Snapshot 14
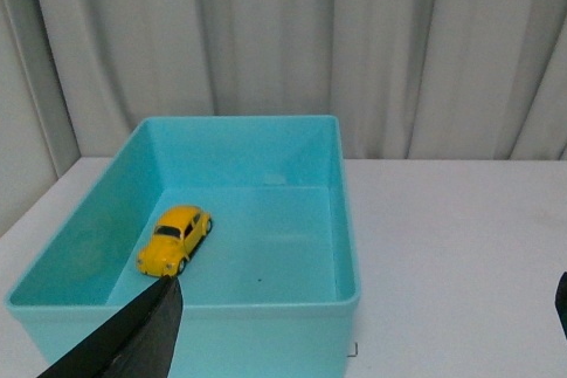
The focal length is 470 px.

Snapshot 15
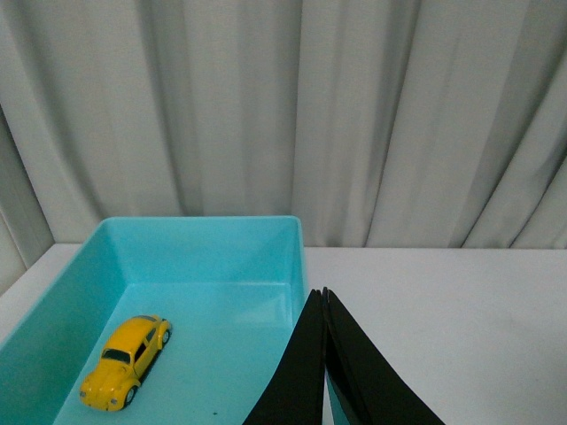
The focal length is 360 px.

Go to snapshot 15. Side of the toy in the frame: left.
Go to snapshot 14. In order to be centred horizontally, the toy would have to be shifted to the right.
